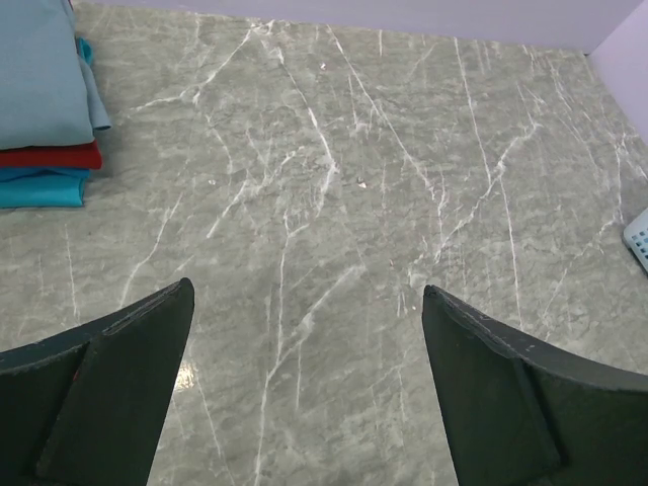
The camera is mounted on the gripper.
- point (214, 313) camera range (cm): 36.7
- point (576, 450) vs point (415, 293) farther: point (415, 293)
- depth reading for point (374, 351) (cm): 39.5
